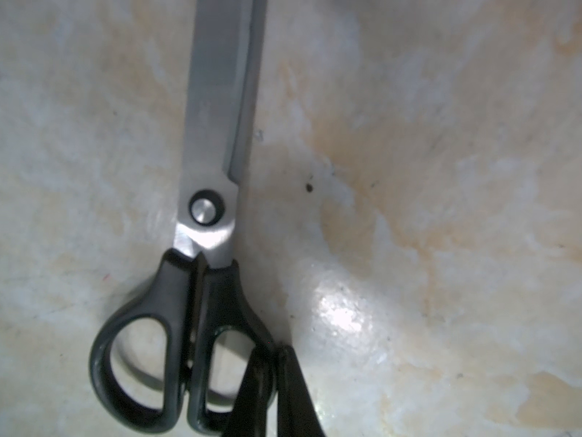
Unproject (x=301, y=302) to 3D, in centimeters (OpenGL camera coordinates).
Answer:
(0.3, -2.5, -7.9)

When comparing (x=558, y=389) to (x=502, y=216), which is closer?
(x=502, y=216)

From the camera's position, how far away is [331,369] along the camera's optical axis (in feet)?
0.293

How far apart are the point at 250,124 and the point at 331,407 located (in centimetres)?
10.2

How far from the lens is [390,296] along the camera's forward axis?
8.0cm

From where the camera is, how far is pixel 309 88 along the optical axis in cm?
6.0

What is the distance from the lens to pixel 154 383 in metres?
0.093

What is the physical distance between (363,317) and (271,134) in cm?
6.2

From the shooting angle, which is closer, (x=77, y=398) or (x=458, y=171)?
(x=458, y=171)

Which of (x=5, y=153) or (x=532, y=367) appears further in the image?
(x=532, y=367)

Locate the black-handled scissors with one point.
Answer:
(203, 211)

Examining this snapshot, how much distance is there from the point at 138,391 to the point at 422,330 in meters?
0.110

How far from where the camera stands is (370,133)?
6.4 centimetres

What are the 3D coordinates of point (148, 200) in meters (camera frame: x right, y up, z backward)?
(-0.041, 0.005, -0.069)

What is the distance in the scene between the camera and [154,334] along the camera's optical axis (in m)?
0.084

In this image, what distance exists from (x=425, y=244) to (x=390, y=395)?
0.196ft

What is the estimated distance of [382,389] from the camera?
9.4 centimetres

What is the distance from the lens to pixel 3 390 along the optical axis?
0.096 meters
